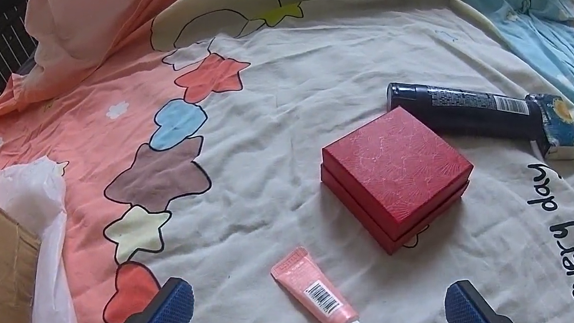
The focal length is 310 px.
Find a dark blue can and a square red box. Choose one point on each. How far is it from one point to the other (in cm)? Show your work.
Dark blue can: pixel (465, 107), depth ≈ 20.6 cm
Square red box: pixel (396, 177), depth ≈ 16.5 cm
Gap across the image ≈ 8.8 cm
Depth gap = 20.6 - 16.5 = 4.1 cm
Distance = √(gap across the image² + depth gap²) = √(8.8² + 4.1²) = 9.7 cm
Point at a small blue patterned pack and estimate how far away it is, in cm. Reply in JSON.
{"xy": [560, 132], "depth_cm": 20.0}
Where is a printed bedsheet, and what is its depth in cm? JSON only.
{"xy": [281, 132], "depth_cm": 23.3}
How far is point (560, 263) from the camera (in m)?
0.159
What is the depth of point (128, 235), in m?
0.189
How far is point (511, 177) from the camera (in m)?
0.199
